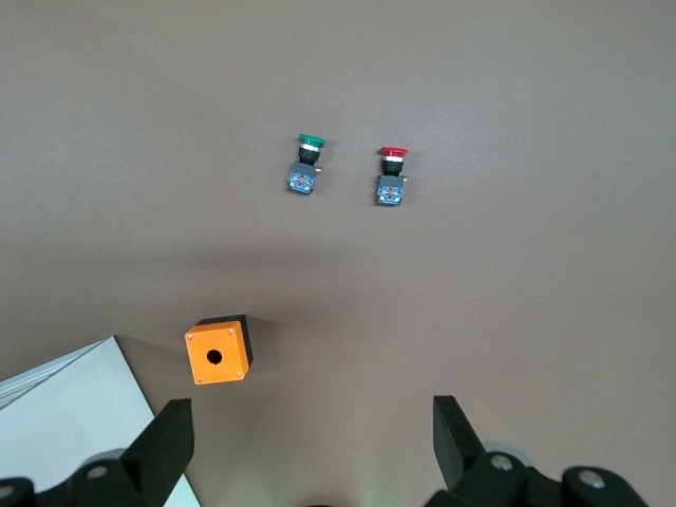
Question: is the gripper right of the orange box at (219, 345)
Return a boolean.
Answer: True

Question: The orange box is how far from the camera?
Answer: Approximately 57.4 centimetres.

